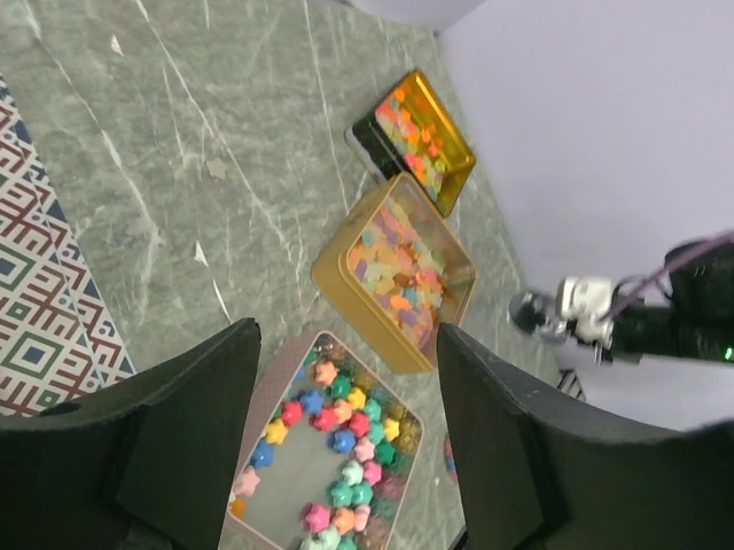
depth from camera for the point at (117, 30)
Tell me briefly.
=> Somewhere near 39.3 cm.
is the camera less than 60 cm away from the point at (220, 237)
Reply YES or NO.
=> YES
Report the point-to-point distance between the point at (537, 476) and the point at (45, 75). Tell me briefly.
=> approx 43.2 cm
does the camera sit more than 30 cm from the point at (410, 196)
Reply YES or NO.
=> YES
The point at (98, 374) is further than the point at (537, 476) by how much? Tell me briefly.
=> Around 25.6 cm, I think.
